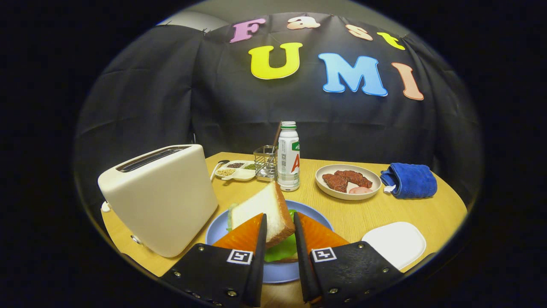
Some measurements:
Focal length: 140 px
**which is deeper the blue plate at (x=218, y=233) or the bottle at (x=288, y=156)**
bottle

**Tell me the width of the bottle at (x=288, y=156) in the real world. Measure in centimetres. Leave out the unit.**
5.6

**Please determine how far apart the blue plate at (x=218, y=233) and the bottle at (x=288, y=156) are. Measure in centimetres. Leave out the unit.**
25.0

